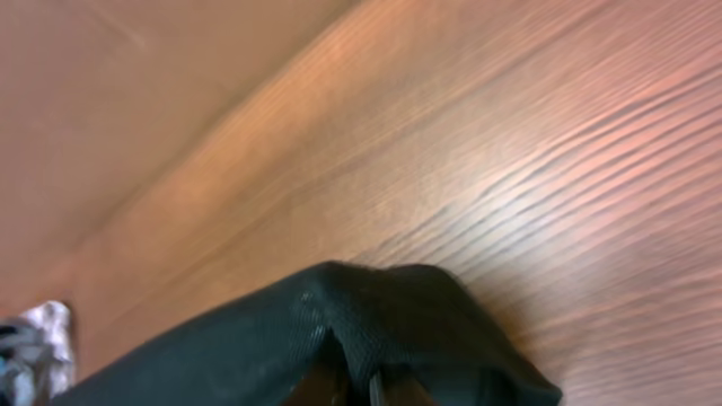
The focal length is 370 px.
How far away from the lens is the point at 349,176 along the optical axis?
1.258ft

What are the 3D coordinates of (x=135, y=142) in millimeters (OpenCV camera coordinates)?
(-288, -76, 473)

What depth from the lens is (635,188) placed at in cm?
26.6

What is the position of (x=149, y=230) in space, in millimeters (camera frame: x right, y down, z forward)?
(-303, 43, 529)

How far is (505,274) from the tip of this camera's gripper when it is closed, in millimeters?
240

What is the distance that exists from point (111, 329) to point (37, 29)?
41.8 centimetres

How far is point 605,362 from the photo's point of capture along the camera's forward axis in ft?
0.853

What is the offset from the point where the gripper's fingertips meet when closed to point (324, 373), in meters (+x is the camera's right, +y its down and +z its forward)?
(-0.006, -0.005, -0.032)

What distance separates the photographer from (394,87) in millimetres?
373

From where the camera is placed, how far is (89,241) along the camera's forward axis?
601mm

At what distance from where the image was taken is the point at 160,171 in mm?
535

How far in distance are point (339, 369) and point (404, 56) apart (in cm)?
36.0

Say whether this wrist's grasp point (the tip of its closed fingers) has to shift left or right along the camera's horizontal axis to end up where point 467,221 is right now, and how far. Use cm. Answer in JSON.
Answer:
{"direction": "right", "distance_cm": 9.6}

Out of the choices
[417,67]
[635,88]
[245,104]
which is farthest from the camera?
[245,104]

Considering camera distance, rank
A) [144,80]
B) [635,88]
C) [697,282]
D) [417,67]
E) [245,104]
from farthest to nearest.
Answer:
[245,104], [144,80], [417,67], [635,88], [697,282]

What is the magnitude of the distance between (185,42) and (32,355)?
525mm

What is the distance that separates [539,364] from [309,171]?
11.09 inches

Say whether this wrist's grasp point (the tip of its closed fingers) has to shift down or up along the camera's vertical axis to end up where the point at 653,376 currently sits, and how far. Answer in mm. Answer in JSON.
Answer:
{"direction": "down", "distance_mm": 84}

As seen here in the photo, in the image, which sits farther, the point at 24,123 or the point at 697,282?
the point at 24,123

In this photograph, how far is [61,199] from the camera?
0.505 metres

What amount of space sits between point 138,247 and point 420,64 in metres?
0.470

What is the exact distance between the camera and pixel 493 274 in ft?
0.996

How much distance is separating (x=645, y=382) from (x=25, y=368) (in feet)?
2.435

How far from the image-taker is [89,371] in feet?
1.803

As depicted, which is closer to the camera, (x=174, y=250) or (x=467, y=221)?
(x=467, y=221)

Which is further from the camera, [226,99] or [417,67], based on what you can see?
[226,99]

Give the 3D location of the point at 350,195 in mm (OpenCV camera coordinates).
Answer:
(-8, -6, 380)
